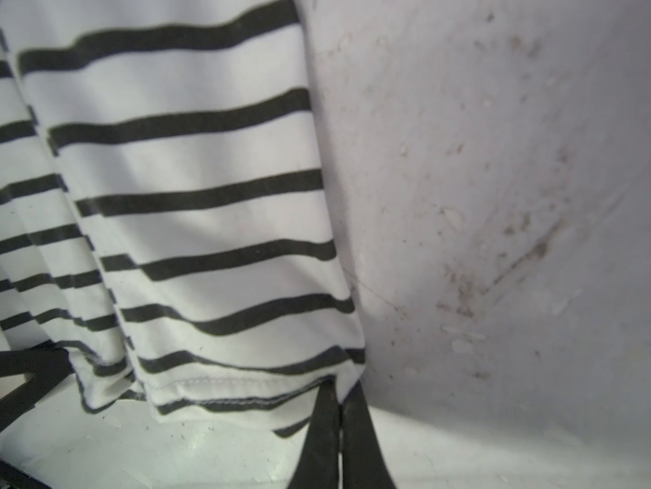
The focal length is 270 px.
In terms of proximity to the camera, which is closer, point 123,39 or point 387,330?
point 123,39

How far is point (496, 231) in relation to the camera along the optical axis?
6.6 centimetres

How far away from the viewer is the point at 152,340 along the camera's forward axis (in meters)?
0.102

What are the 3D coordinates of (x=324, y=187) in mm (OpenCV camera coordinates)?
(0, -15, 78)

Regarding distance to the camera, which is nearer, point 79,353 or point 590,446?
point 590,446

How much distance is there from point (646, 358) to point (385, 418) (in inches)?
2.92

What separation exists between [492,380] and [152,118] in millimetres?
114

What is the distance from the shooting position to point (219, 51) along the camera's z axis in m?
0.065

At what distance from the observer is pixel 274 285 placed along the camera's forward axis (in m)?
0.085

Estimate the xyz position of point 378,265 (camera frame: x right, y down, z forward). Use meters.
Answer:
(0.016, 0.006, 0.081)

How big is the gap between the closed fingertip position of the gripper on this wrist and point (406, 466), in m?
0.039

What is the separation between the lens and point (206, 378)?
10.3cm

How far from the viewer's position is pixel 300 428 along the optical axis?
0.365ft

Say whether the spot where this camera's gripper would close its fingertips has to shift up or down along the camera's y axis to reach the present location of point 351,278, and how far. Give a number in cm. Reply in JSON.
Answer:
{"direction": "up", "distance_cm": 4.0}

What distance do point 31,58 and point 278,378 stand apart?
0.340 ft

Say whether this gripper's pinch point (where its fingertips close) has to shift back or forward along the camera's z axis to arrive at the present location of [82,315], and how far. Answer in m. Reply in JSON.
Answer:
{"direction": "forward", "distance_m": 0.019}

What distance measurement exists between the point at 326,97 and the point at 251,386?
89 mm

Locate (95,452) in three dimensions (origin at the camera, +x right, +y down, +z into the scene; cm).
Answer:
(-16.6, 14.1, 20.9)

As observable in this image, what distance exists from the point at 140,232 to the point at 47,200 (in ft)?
0.191

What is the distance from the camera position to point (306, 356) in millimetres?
89

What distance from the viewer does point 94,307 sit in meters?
0.114

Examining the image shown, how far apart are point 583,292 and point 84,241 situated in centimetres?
16.0

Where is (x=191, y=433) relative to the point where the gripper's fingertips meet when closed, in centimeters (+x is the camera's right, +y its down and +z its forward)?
(-7.6, 4.4, 5.5)

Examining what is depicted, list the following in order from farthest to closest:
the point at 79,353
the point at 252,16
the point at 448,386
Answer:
the point at 79,353 > the point at 448,386 > the point at 252,16

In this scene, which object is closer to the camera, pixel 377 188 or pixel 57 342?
pixel 377 188

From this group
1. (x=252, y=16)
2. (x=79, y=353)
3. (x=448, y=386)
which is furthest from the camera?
(x=79, y=353)

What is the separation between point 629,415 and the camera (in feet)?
0.224
